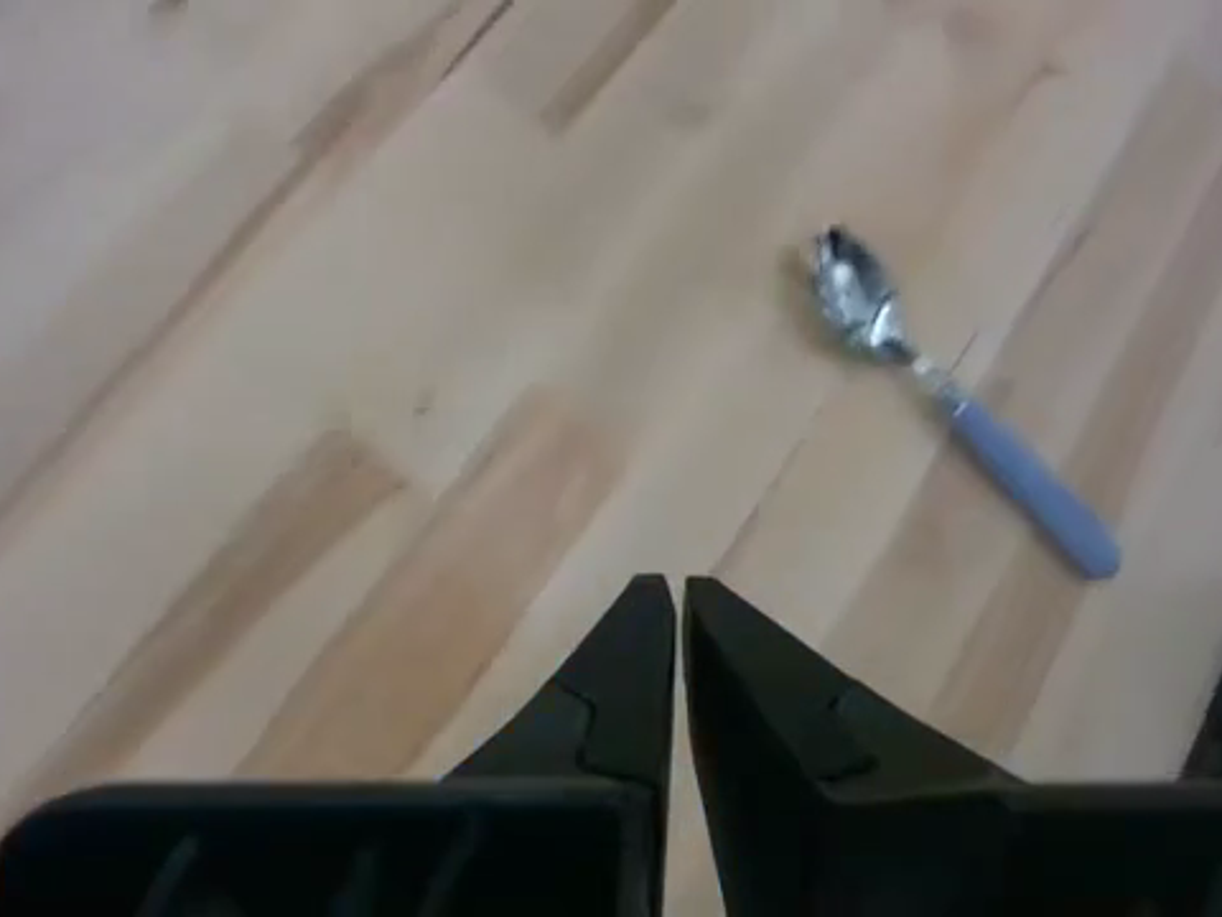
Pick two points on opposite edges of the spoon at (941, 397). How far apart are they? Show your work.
Physical size ≈ 16.1 cm
Opposite edges: (815, 250), (1096, 576)
Size in the image = sqrt((1096 - 815)^2 + (576 - 250)^2) = 430 px
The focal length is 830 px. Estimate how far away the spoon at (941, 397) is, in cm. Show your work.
Distance = focal length * physical size / size in the image = 830 * 16.1 / 430 = 31.1 cm
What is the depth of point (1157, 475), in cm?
32.2
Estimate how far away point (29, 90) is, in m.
0.257
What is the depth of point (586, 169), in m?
0.293
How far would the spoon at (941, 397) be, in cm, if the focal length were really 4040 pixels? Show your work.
Distance = focal length * physical size / size in the image = 4040 * 16.1 / 430 = 151.3 cm
